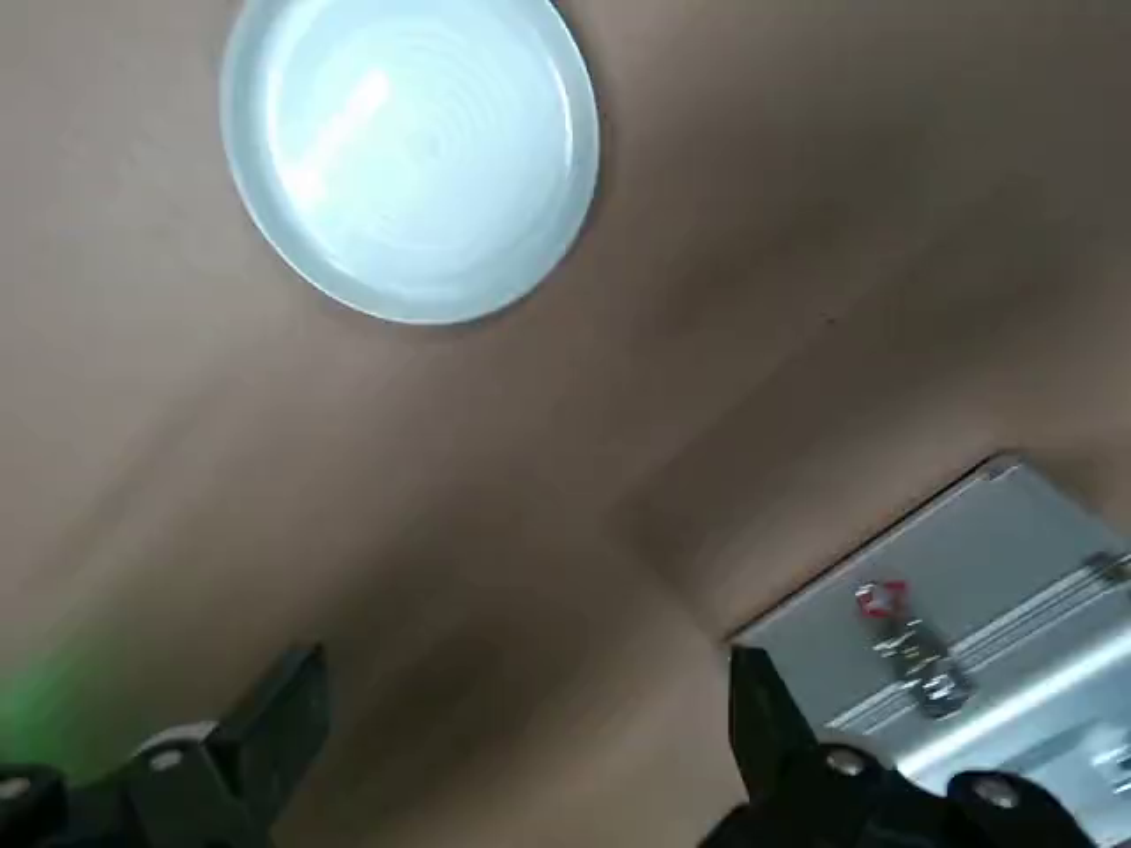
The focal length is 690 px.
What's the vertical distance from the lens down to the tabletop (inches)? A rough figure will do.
15 inches
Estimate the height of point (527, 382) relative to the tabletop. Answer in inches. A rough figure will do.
0 inches
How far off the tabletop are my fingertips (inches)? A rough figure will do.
11 inches
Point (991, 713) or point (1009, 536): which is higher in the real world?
point (991, 713)
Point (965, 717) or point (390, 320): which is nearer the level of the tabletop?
point (390, 320)
